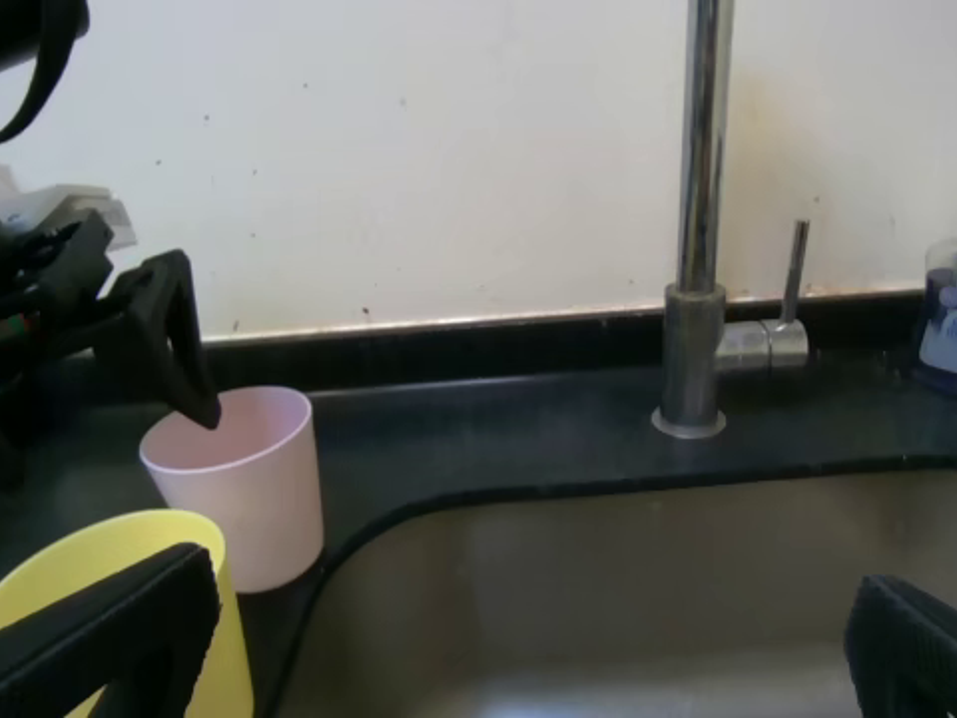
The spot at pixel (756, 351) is 54 mm above the countertop.
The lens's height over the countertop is 254 mm.
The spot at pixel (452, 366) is 17 mm above the countertop.
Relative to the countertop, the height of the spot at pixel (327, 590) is 0 mm.
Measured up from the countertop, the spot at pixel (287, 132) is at 190 mm.
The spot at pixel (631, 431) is 0 mm above the countertop.
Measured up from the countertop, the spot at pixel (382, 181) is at 154 mm.
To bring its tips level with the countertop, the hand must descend 177 mm.
